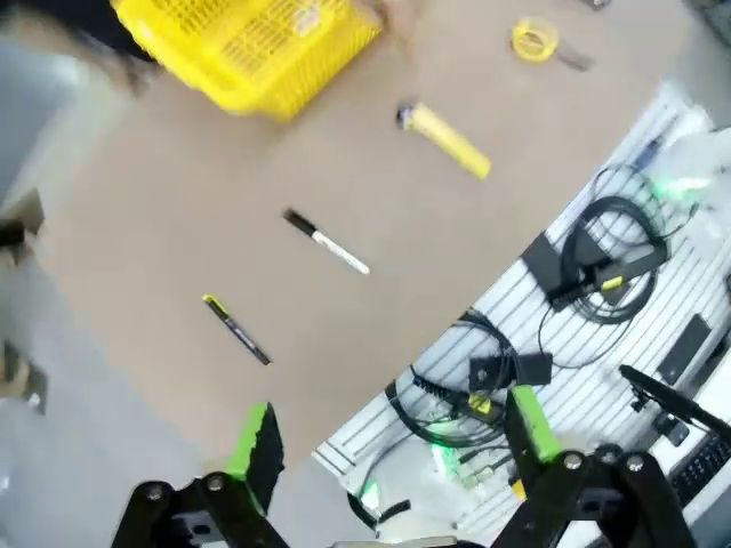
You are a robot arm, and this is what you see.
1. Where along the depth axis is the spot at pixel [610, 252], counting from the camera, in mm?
Close to 671mm.
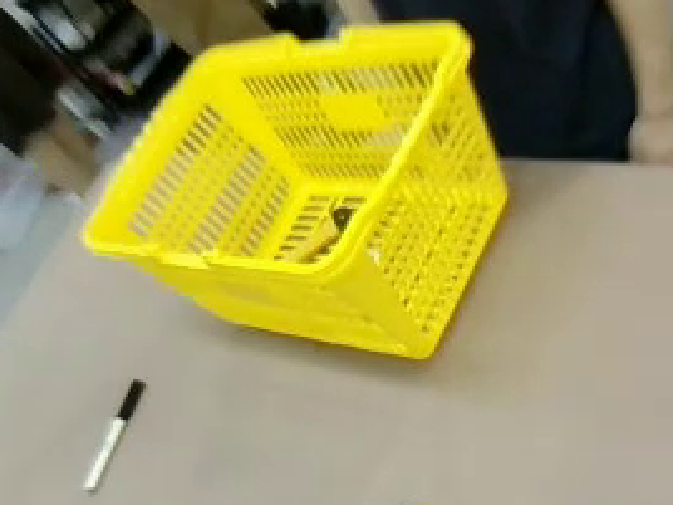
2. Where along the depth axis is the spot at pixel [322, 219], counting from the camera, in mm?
Close to 953mm.
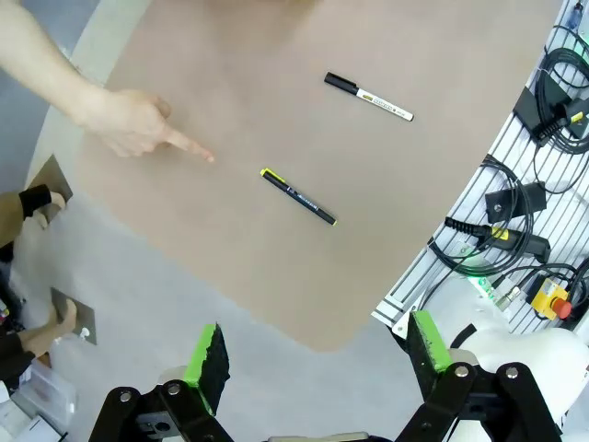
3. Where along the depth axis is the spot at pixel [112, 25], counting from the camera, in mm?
Close to 1291mm.
